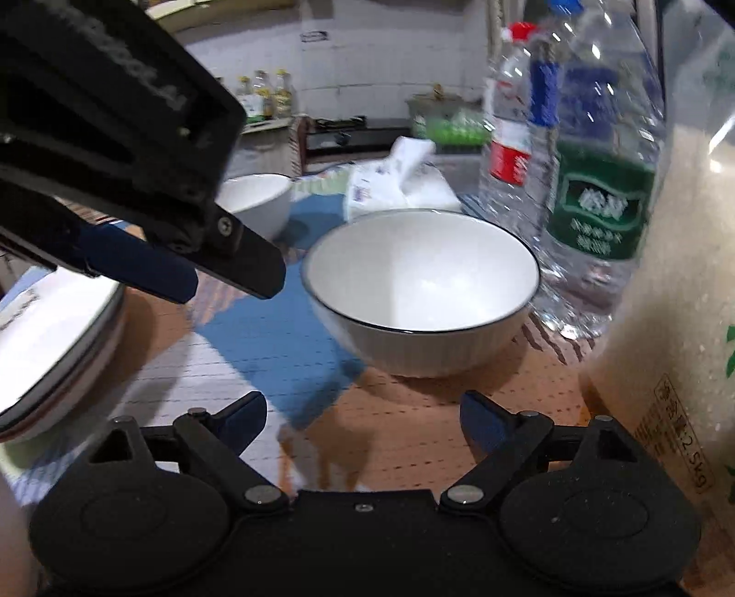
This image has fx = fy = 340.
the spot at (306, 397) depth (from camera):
17.9 cm
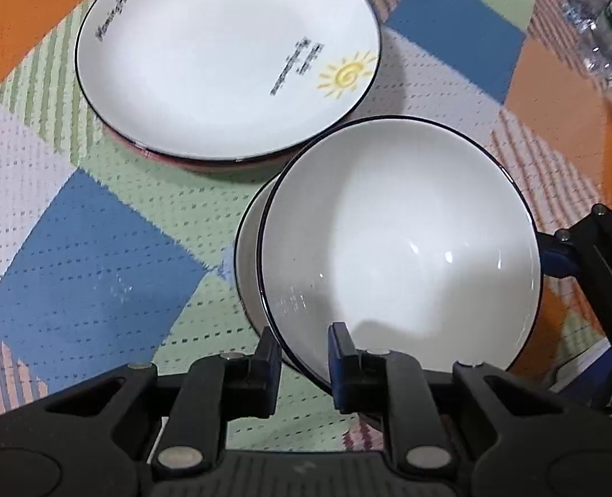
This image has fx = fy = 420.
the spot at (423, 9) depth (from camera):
33.8 cm
